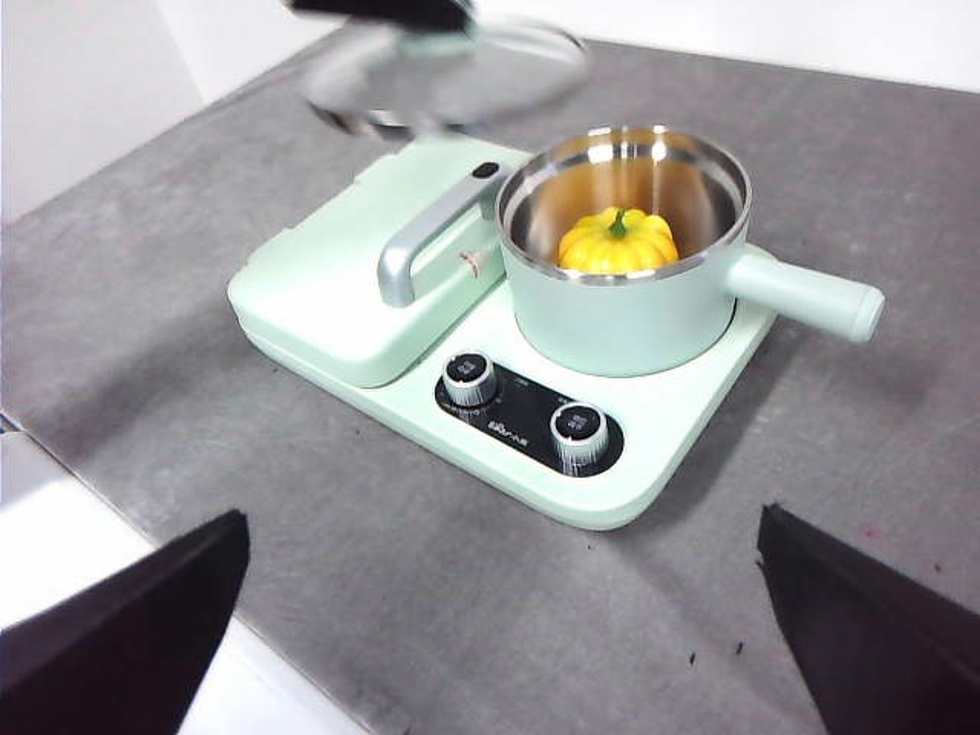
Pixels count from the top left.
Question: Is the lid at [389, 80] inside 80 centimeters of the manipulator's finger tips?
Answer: Yes.

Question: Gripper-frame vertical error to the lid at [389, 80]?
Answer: 8.1 centimeters up.

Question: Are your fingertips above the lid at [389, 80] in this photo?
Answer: No.

